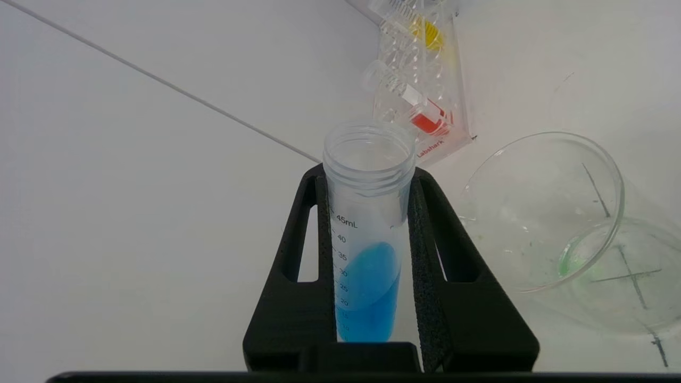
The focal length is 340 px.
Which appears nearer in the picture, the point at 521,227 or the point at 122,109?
the point at 521,227

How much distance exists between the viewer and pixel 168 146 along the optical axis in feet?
1.090

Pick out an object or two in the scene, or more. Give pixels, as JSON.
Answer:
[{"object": "glass beaker", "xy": [554, 224]}]

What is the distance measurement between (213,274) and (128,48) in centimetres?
23.7

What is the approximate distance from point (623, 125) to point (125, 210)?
396 millimetres

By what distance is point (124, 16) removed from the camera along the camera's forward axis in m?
0.345

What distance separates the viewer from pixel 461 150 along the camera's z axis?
35.9 cm

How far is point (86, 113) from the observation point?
29.8 centimetres

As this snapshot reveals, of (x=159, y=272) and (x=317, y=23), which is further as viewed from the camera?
(x=317, y=23)

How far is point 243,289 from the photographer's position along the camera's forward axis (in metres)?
0.334

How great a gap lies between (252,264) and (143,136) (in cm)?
16.0

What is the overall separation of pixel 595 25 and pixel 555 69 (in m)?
0.043

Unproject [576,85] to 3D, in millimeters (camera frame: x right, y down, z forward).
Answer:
(204, -88, 289)

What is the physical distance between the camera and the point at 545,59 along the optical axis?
32.6 centimetres

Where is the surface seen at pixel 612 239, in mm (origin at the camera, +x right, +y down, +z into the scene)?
(168, 31, 207)

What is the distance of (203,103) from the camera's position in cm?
37.1

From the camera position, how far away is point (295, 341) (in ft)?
0.222

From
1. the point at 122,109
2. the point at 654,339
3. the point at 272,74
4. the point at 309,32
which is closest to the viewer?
the point at 654,339
